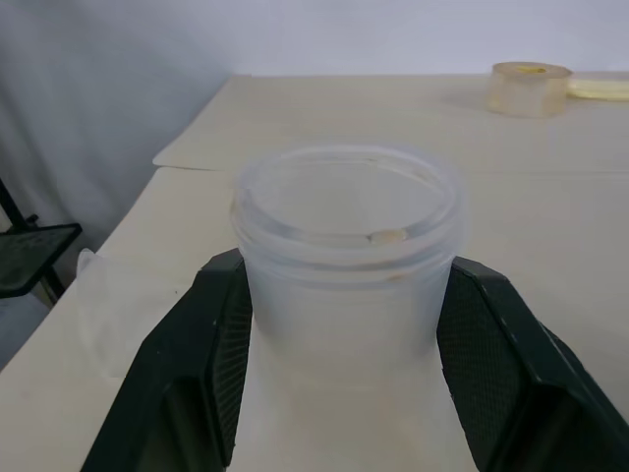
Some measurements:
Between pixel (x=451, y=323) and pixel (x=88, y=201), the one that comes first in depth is pixel (x=451, y=323).
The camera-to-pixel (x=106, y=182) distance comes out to 0.85 m.
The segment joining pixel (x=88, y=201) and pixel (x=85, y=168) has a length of 0.07 m.
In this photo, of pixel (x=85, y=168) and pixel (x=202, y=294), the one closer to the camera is pixel (x=202, y=294).
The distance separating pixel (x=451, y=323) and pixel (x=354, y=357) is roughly 0.02 m.
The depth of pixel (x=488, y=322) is 0.07 m.
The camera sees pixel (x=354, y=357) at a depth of 0.08 m.
